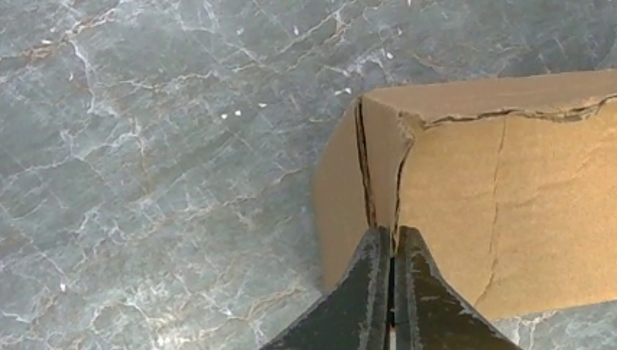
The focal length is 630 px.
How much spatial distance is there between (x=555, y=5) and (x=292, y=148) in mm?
182

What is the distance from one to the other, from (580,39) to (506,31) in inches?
1.88

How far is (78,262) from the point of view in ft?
1.08

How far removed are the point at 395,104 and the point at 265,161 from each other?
18.8 cm

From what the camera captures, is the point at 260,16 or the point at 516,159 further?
the point at 260,16

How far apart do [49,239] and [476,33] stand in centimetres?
25.3

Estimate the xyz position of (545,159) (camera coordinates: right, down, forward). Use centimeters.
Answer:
(6.5, -0.4, 16.3)

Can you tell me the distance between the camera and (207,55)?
1.132 feet

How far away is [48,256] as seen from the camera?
0.33m

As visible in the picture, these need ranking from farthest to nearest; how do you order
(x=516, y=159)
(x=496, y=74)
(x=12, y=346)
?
1. (x=496, y=74)
2. (x=12, y=346)
3. (x=516, y=159)

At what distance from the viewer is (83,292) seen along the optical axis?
329 millimetres

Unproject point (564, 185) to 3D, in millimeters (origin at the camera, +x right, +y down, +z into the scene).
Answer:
(70, 3, 164)

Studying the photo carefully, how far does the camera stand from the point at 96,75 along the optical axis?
1.118ft

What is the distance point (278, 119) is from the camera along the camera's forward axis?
344 millimetres

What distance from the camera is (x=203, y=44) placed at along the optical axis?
346 millimetres

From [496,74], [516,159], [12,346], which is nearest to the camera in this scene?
[516,159]

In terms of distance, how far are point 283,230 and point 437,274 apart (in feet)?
0.76

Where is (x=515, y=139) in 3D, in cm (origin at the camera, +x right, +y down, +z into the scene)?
(5.6, -1.0, 16.2)

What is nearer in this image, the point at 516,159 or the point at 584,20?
the point at 516,159

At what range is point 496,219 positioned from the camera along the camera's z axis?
163 mm

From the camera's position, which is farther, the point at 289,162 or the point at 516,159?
the point at 289,162

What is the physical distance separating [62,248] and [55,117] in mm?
66

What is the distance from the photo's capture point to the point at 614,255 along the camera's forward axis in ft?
0.55
